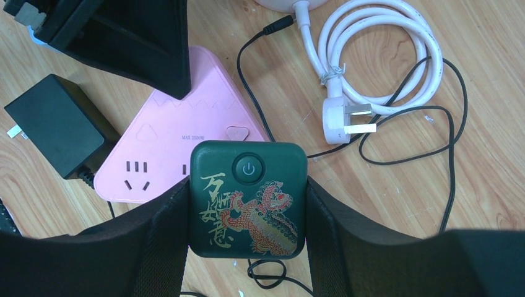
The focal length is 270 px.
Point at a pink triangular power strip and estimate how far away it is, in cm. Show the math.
Location: (147, 164)
Endpoints: (96, 173), (236, 88)
Size in the image = sqrt((236 - 96)^2 + (173 - 88)^2) = 164 px
Physical size: about 12.0 cm
Depth = focal length * physical size / size in the image = 270 * 12.0 / 164 = 19.8 cm
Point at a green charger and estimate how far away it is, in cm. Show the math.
Location: (248, 176)
Endpoints: (246, 258), (249, 142)
Size in the image = sqrt((249 - 246)^2 + (258 - 142)^2) = 116 px
Physical size: about 5.5 cm
Depth = focal length * physical size / size in the image = 270 * 5.5 / 116 = 12.8 cm
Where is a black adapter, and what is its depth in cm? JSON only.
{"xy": [70, 131], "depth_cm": 19.8}
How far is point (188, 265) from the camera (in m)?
0.225
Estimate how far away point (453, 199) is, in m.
0.222
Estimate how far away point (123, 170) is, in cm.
19.2
